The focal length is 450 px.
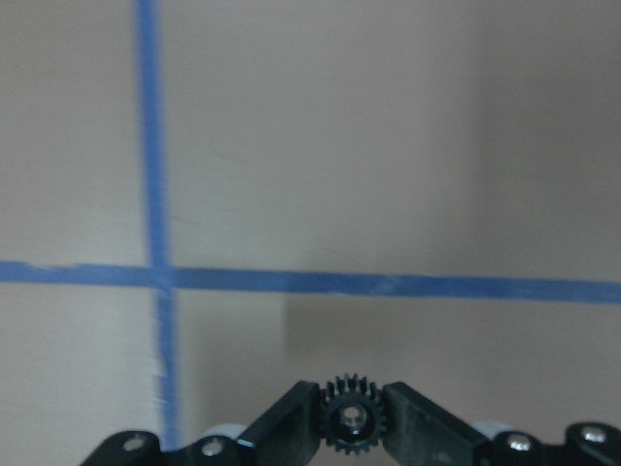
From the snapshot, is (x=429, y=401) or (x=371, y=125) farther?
(x=371, y=125)

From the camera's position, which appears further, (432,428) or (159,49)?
(159,49)

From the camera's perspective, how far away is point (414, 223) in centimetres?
20.5

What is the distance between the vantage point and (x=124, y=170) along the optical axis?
209 millimetres

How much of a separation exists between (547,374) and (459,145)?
0.372 feet

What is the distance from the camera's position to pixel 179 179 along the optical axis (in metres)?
0.21

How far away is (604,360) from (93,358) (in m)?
0.24

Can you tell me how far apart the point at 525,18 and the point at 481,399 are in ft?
0.57

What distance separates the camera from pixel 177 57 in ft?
0.67

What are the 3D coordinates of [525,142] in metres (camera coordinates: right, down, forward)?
(0.094, -0.041, 0.200)

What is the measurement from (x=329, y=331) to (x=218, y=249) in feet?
0.21

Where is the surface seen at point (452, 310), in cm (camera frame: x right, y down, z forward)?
(6.4, 3.5, 20.7)

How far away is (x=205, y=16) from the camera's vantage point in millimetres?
202

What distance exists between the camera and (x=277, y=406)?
0.404 feet

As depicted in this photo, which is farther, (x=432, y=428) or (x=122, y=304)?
(x=122, y=304)

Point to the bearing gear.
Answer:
(349,423)

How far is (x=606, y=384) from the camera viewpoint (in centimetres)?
20.7

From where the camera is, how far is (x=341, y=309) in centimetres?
21.0
